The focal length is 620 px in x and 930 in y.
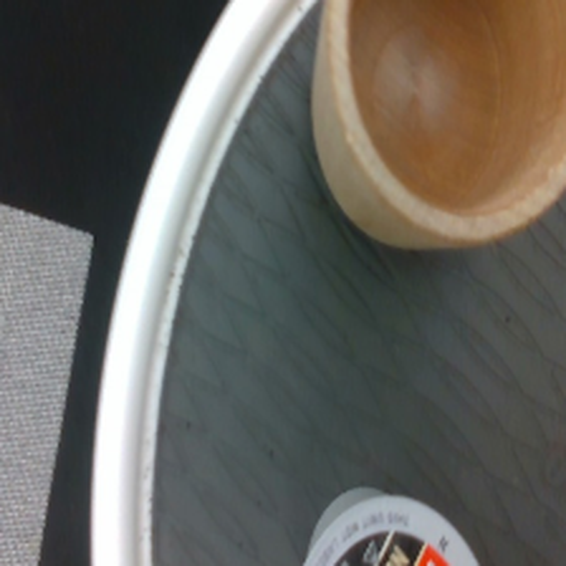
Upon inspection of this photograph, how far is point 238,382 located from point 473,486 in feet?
0.249

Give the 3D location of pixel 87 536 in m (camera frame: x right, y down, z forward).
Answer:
(-0.119, 0.098, 0.365)

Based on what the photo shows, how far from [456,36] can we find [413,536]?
0.095m

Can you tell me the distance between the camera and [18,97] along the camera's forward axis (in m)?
0.374

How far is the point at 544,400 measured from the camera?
0.194 m

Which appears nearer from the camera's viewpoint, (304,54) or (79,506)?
(304,54)

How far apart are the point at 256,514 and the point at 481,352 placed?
78mm

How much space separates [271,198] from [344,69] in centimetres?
7.3

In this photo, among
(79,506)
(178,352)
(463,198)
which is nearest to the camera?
(463,198)

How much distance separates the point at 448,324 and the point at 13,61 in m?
0.297

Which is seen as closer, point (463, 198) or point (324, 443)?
point (463, 198)

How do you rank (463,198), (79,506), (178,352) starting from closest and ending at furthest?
1. (463,198)
2. (178,352)
3. (79,506)

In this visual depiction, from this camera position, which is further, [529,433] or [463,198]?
[529,433]

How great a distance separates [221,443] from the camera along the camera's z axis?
19.3 cm

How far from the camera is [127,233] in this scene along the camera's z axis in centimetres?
37.1

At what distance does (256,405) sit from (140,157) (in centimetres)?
21.0

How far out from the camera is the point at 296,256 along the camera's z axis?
0.194 metres

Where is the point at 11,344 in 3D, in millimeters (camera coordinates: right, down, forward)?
(-165, 24, 369)

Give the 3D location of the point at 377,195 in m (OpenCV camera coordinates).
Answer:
(0.018, -0.012, 0.127)

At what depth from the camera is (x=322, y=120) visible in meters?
0.153

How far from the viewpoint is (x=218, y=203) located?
0.632 ft

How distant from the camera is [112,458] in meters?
0.184

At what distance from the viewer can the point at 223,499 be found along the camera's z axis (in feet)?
0.633
